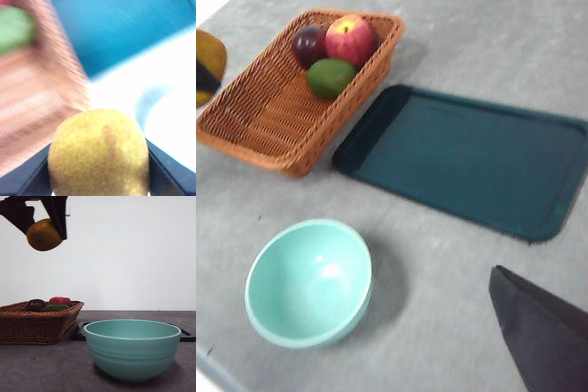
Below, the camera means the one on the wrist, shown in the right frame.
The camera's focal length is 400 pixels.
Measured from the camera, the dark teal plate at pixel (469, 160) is 45.3cm away.
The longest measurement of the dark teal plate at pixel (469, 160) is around 26.6cm.
